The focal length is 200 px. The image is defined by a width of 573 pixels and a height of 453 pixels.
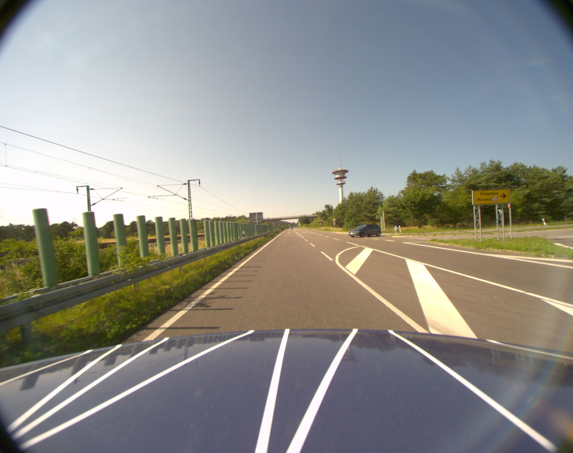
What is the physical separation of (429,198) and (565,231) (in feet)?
45.4

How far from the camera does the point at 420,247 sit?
43.6ft

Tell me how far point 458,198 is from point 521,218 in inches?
675

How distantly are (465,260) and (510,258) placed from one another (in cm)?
208

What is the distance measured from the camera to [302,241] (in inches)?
815

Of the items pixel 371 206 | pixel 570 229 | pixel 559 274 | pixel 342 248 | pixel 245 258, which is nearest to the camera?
pixel 559 274

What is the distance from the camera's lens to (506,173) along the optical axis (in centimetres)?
3713

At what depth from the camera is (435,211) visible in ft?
112

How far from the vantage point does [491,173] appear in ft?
121

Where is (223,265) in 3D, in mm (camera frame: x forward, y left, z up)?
(8451, 2709, -1523)

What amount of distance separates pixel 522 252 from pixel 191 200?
96.4 ft

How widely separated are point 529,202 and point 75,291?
57199mm

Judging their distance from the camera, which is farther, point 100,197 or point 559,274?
point 100,197

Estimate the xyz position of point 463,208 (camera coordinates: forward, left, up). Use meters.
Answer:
(32.15, -28.04, 3.19)

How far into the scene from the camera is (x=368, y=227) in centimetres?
2547

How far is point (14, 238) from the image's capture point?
27.3 meters

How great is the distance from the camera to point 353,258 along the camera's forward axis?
32.2 feet

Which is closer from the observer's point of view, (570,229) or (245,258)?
(245,258)

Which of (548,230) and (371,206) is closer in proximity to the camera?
(548,230)

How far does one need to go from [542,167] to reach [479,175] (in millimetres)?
16003

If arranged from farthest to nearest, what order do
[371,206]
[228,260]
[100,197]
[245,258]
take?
[371,206]
[100,197]
[245,258]
[228,260]

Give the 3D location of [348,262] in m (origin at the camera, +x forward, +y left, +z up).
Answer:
(8.70, -2.64, -1.47)

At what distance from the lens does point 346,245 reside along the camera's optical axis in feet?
51.4
